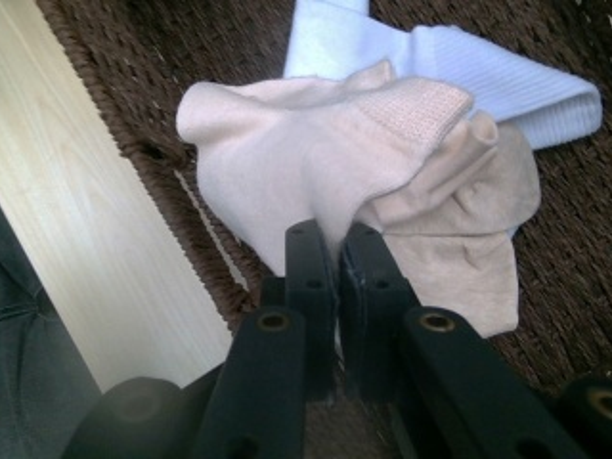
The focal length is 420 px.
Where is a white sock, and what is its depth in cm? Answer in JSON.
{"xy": [480, 77], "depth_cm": 24.1}
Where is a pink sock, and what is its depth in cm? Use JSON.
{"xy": [318, 163], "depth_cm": 12.6}
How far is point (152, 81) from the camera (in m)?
0.243
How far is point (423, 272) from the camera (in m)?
0.249
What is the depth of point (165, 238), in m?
0.300
